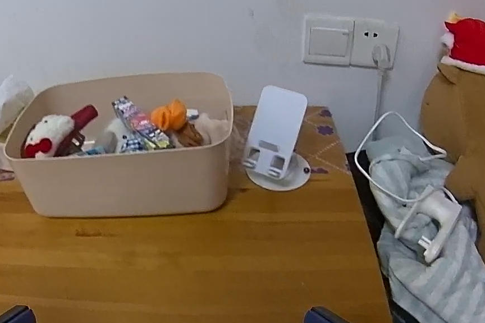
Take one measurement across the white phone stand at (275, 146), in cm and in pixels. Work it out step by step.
Actual size ≈ 12.5 cm
Edge pixels: (275, 86), (275, 190)
Size in pixels = 190 - 86 = 104 px
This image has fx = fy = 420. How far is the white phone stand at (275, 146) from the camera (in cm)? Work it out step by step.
Depth = focal length · actual size / size in pixels = 420 · 12.5 / 104 = 50.5 cm
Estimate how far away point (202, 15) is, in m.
0.556
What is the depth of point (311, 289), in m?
0.388
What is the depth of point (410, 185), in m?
0.471
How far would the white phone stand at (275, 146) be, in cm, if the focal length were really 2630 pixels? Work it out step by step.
Depth = focal length · actual size / size in pixels = 2630 · 12.5 / 104 = 316.1 cm
